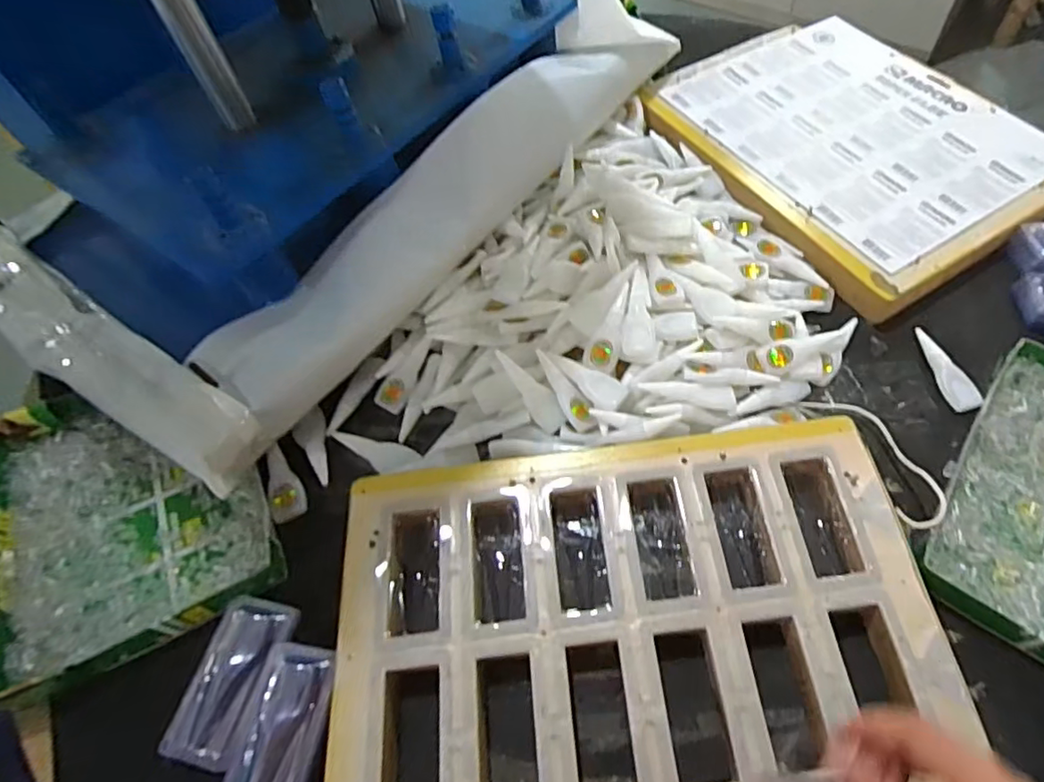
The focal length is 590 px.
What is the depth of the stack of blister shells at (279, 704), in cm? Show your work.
Opposite edges: (301, 644), (266, 781)
Real size ≈ 9.8 cm
Size in pixels = √((301 − 266)² + (781 − 644)²) = 141 px
Depth = focal length × real size / size in pixels = 590 × 9.8 / 141 = 41.0 cm
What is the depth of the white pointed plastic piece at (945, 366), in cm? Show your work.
Opposite edges: (913, 329), (978, 409)
Real size ≈ 9.6 cm
Size in pixels = √((978 − 913)² + (409 − 329)²) = 103 px
Depth = focal length × real size / size in pixels = 590 × 9.6 / 103 = 55.0 cm
